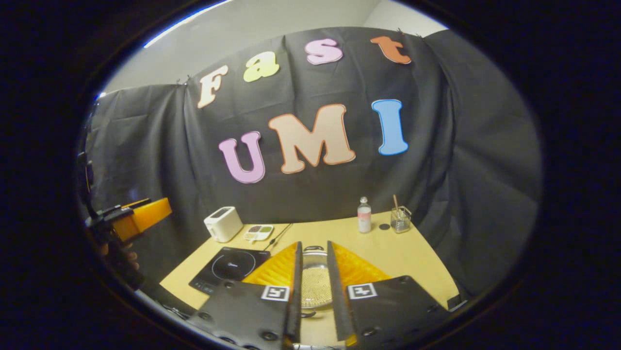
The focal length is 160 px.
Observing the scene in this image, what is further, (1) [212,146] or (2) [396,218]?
(1) [212,146]

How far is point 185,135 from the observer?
0.69 m

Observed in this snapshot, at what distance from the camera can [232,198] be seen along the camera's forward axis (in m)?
0.85

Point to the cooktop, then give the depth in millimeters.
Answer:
(228, 268), 443 millimeters

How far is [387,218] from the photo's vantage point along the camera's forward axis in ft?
2.38

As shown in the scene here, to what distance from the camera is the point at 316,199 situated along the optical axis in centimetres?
80.8

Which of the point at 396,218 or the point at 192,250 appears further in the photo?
the point at 192,250

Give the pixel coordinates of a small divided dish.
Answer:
(258, 233)

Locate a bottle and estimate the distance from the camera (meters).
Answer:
(363, 215), 0.633 meters

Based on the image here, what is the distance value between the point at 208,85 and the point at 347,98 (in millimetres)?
829

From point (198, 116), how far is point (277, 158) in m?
0.59

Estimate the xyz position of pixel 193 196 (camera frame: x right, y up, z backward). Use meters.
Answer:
(-0.737, -0.122, -0.762)

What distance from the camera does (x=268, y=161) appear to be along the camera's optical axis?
2.506 feet

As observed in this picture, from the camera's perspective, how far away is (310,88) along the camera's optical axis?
0.62 meters

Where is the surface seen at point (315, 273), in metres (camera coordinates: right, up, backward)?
(0.016, -0.389, -0.465)

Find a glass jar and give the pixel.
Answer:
[400,218]

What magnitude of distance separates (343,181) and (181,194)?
99.9 centimetres

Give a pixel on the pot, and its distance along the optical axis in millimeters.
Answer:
[314, 282], 423 millimeters

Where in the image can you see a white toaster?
(223,223)

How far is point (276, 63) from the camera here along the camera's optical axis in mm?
591

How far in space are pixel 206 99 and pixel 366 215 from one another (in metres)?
1.14

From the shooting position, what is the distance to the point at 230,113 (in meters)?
0.69

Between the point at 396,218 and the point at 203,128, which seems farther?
the point at 203,128
